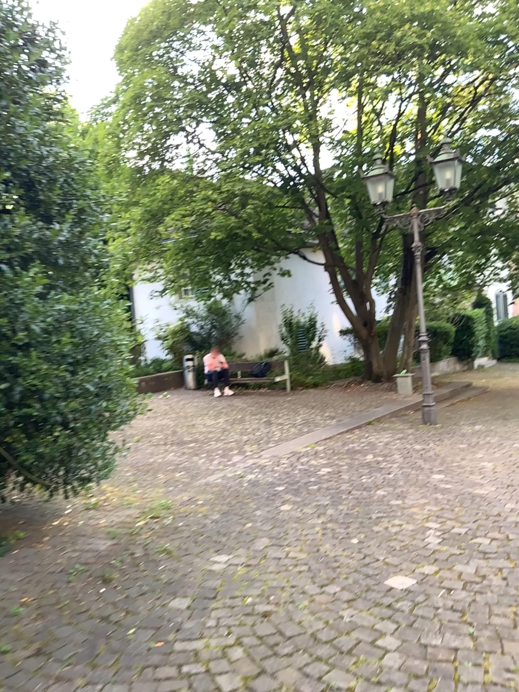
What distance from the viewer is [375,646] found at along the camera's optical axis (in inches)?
93.0

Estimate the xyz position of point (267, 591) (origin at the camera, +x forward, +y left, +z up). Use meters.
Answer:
(2.92, -0.05, -1.28)

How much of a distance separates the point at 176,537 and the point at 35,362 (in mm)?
1506

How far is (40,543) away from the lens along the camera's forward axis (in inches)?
149

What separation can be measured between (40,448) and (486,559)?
2596mm

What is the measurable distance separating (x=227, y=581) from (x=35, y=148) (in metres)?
2.61

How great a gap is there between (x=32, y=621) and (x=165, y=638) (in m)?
0.70

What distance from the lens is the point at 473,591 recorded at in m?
2.80

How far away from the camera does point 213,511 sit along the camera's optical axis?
443 centimetres

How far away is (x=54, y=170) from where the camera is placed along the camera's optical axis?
11.1 ft

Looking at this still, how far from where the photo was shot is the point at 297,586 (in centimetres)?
297

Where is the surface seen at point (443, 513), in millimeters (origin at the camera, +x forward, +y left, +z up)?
(4000, -1278, -1210)

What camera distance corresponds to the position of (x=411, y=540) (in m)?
3.52

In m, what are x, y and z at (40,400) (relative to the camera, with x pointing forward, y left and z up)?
(3.46, 1.30, -0.37)

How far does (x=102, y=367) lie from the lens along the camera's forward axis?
365 centimetres

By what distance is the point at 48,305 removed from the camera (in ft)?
10.6
